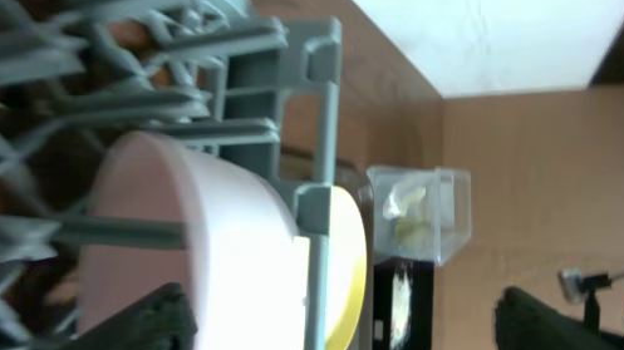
<question>how much do i slide the jaws over and up or down so they're lined up on the dish rack seen at (199,78)
(Unit: metres) Digits only. Positive means right and up.</question>
<answer>[-0.097, 0.002]</answer>
<question>By how much, and which way, is the yellow plate seen at (347,230) off to the side of the gripper (metres)? Digits only. Count right as positive.</question>
<answer>0.003</answer>
<question>Going 0.5 meters along the direction the fingers point: short of the dish rack seen at (199,78) still?</question>
<answer>no</answer>
<question>How much further along its pointing direction must the tool tip go to reach the level of the yellow plate seen at (347,230) (metres)? Digits only.</question>
<answer>0.317</answer>
